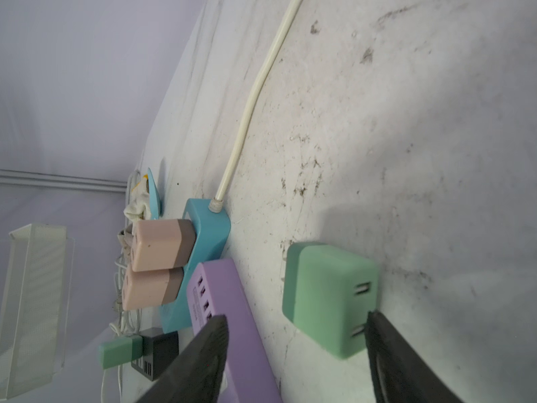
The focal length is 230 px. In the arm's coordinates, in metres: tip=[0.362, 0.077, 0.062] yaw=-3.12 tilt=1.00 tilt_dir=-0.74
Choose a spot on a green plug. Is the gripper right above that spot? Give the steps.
Green plug: at (328, 297)
Spot straight below the gripper: (323, 313)
Gap right in the image ≈ 0.003 m
Gap up in the image ≈ 0.007 m
Image right, in the arm's axes = (cos(yaw), sin(yaw)) = (cos(-3.12), sin(-3.12)) = (-1.000, -0.022)
Image up, in the arm's axes = (-sin(yaw), cos(yaw)) = (0.022, -1.000)
Move = gap right × image right + gap up × image up = 0.003 × (-1.000, -0.022) + 0.007 × (0.022, -1.000) = (-0.003, -0.007) m
Goal = tip + move = (0.362, 0.077) + (-0.003, -0.007) = (0.359, 0.070) m
Length of the move = √((-0.003)² + (-0.007)²) = 0.008 m
Lined up (within 0.02 m)? 0.008 < 0.02, so yes
